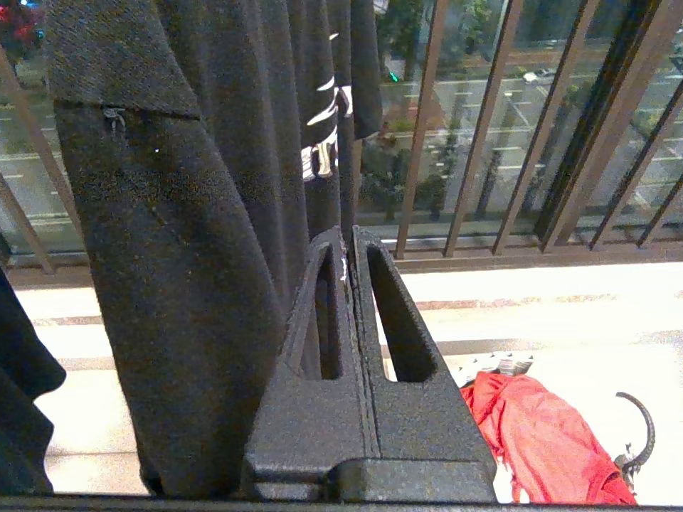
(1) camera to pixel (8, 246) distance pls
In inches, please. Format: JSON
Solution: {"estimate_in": 45.8}
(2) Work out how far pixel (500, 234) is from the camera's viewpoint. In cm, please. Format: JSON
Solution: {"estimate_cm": 125.2}
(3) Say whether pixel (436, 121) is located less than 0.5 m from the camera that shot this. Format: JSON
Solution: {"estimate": false}
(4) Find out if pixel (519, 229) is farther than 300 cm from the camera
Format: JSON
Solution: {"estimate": false}
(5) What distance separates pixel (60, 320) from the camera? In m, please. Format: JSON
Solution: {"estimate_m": 1.109}
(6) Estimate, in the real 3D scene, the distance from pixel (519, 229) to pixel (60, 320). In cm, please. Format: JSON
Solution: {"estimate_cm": 122.1}
